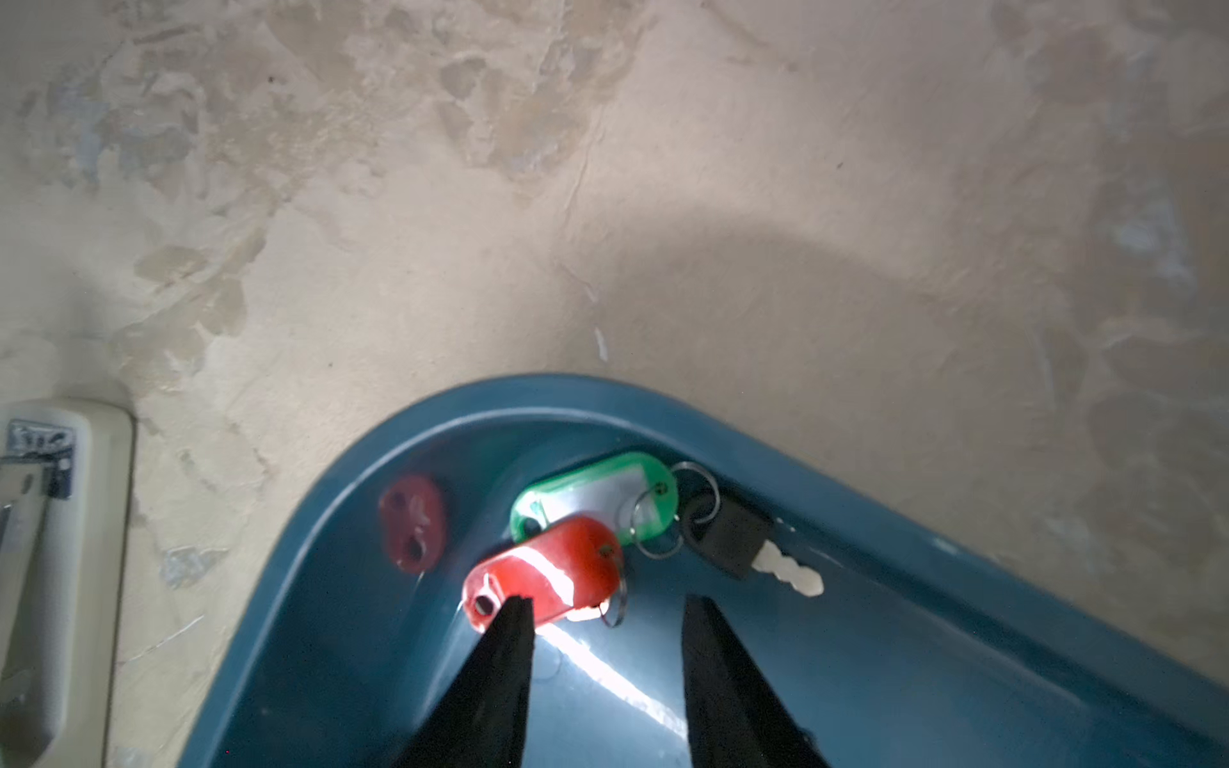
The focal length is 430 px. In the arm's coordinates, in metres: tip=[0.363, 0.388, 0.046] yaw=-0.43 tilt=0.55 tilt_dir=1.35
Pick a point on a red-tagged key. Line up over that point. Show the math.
Red-tagged key: pixel (545, 578)
Going straight down, the gripper lands at: (619, 587)
Error right in the picture ≈ -0.020 m
Error up in the picture ≈ 0.002 m
Picture right, in the arm's axes = (cos(yaw), sin(yaw)) = (cos(-0.43), sin(-0.43)) = (0.909, -0.417)
Picture up, in the arm's axes = (-sin(yaw), cos(yaw)) = (0.417, 0.909)
Move = error right × picture right + error up × picture up = -0.020 × (0.909, -0.417) + 0.002 × (0.417, 0.909) = (-0.017, 0.010) m
Goal = tip + move = (0.363, 0.388) + (-0.017, 0.010) = (0.346, 0.398) m
Distance to move = √((-0.017)² + 0.010²) = 0.01972 m
Lined up already (within 0.02 m)? 0.01972 < 0.02, so yes
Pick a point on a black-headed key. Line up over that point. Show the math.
Black-headed key: pixel (733, 534)
Going straight down, the gripper lands at: (619, 587)
Error right in the picture ≈ 0.031 m
Error up in the picture ≈ 0.014 m
Picture right, in the arm's axes = (cos(yaw), sin(yaw)) = (cos(-0.43), sin(-0.43)) = (0.909, -0.417)
Picture up, in the arm's axes = (-sin(yaw), cos(yaw)) = (0.417, 0.909)
Move = error right × picture right + error up × picture up = 0.031 × (0.909, -0.417) + 0.014 × (0.417, 0.909) = (0.034, 0.000) m
Goal = tip + move = (0.363, 0.388) + (0.034, 0.000) = (0.397, 0.388) m
Distance to move = √(0.034² + 0.000²) = 0.034 m
Lined up already (within 0.02 m)? 0.034 ≥ 0.02, so no
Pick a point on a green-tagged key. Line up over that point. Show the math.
Green-tagged key: pixel (592, 495)
Going straight down, the gripper lands at: (619, 587)
Error right in the picture ≈ -0.007 m
Error up in the picture ≈ 0.023 m
Picture right, in the arm's axes = (cos(yaw), sin(yaw)) = (cos(-0.43), sin(-0.43)) = (0.909, -0.417)
Picture up, in the arm's axes = (-sin(yaw), cos(yaw)) = (0.417, 0.909)
Move = error right × picture right + error up × picture up = -0.007 × (0.909, -0.417) + 0.023 × (0.417, 0.909) = (0.003, 0.024) m
Goal = tip + move = (0.363, 0.388) + (0.003, 0.024) = (0.366, 0.412) m
Distance to move = √(0.003² + 0.024²) = 0.024 m
Lined up already (within 0.02 m)? 0.024 ≥ 0.02, so no
